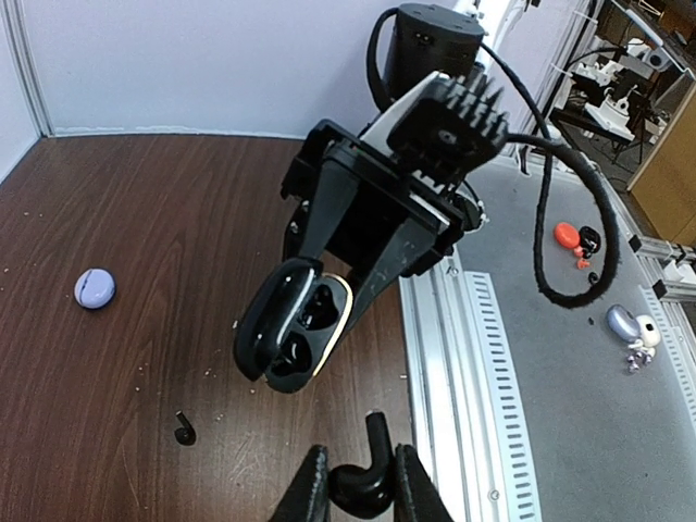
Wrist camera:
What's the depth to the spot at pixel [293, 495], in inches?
3 in
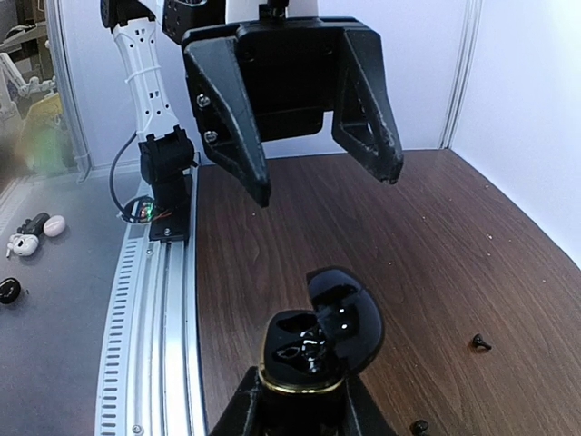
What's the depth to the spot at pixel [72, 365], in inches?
11 in
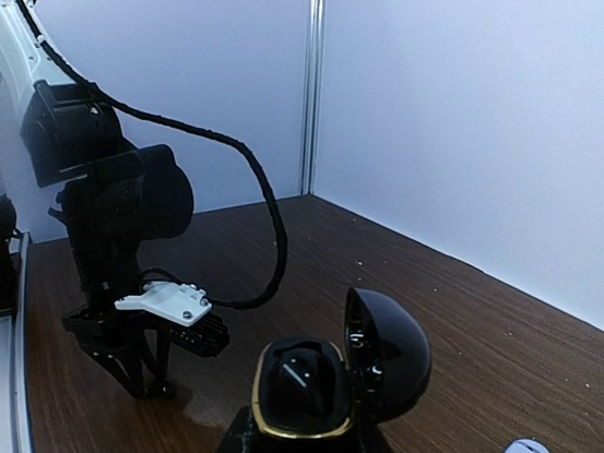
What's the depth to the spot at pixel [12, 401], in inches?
11 in
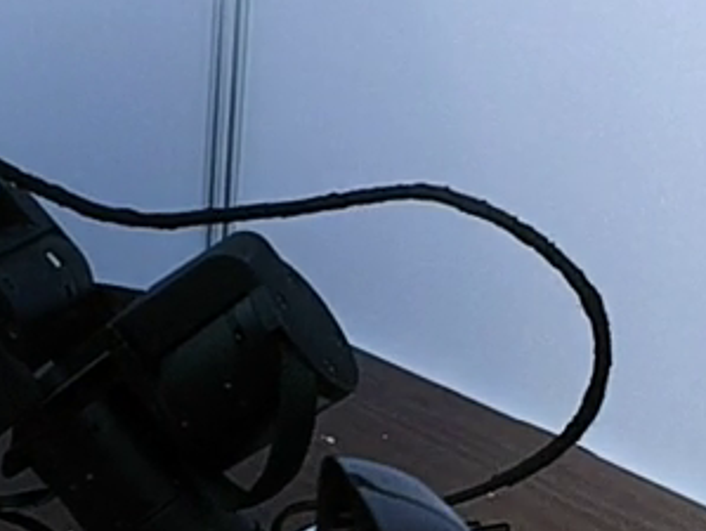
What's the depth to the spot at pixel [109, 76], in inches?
34 in
